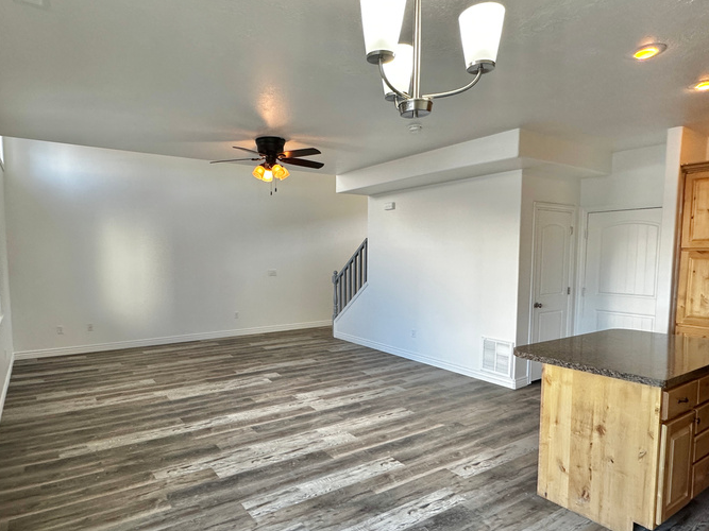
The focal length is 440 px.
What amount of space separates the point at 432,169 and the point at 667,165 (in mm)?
2184

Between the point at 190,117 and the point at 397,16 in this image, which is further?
the point at 190,117

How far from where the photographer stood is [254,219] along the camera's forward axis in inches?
301

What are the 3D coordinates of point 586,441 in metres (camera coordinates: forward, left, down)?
(2.64, -1.32, 1.02)

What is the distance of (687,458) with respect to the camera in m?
2.59

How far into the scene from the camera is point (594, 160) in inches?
204

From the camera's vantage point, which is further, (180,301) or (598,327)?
(180,301)

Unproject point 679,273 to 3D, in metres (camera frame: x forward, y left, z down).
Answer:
(4.48, -3.01, 0.10)

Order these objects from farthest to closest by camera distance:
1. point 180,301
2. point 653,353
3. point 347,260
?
point 347,260, point 180,301, point 653,353

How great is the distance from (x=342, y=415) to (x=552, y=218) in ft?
11.0

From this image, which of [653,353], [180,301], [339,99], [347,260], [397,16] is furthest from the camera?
[347,260]

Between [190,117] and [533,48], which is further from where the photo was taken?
[190,117]

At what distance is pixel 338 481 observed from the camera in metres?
2.86

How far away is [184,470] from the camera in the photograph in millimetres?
2884

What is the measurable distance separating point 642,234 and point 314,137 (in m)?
3.76

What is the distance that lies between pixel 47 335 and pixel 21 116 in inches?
135

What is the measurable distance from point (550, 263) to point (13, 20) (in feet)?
17.4

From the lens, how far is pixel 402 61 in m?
2.07

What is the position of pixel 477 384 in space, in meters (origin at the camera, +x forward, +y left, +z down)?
(5.11, -1.36, 1.38)

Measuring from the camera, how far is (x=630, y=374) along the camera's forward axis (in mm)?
2324

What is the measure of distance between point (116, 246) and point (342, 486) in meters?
5.26

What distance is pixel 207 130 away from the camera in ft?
13.8

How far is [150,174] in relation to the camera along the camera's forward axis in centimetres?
656
